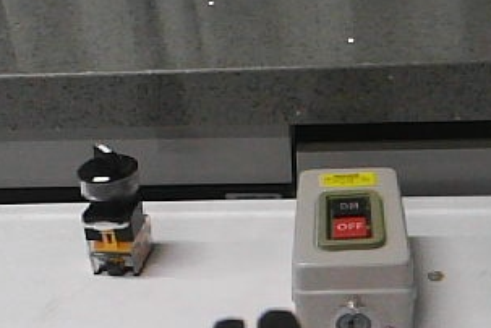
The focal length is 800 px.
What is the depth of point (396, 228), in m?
0.399
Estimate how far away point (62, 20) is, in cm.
64.2
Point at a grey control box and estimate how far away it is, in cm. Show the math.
Position in the image: (352, 250)
Endpoints: (294, 255), (410, 255)
Apparent size = 410 - 294 = 116 px
Actual size ≈ 5.5 cm
Distance from the camera = focal length × actual size / apparent size = 800 × 5.5 / 116 = 37.9 cm
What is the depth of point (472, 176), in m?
0.526
